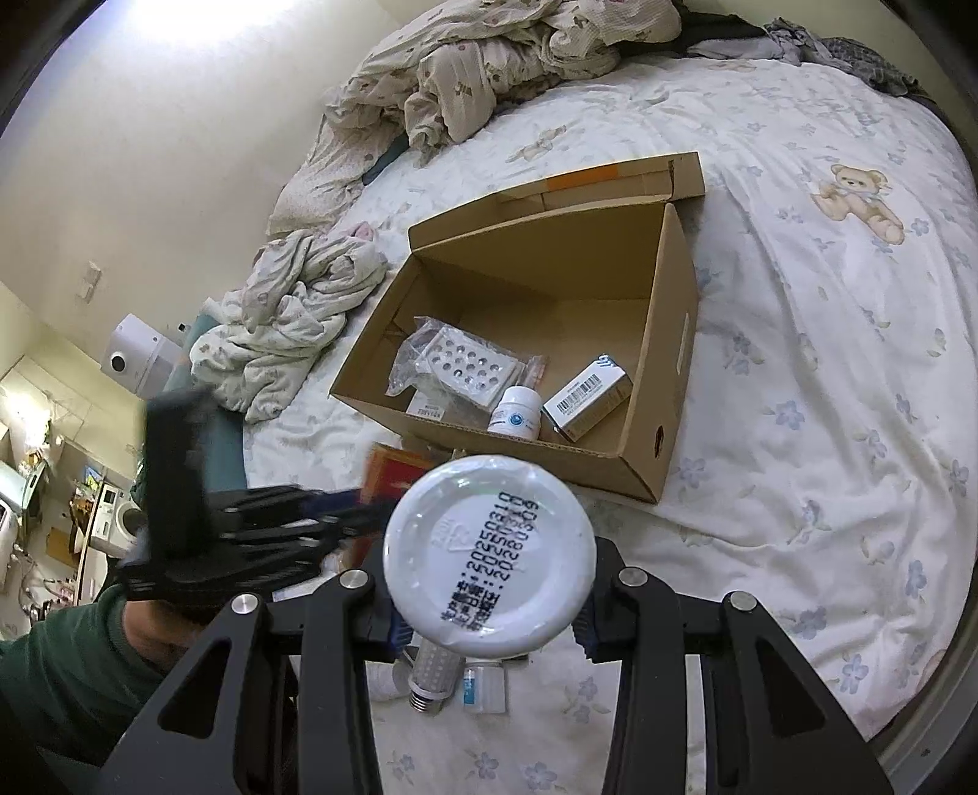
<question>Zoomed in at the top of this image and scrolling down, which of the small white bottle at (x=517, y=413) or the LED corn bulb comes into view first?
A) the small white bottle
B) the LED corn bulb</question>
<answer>A)</answer>
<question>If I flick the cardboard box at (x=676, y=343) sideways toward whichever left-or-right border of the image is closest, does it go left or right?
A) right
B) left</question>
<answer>A)</answer>
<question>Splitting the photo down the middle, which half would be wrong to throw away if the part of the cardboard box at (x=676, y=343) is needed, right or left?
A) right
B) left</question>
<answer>A)</answer>
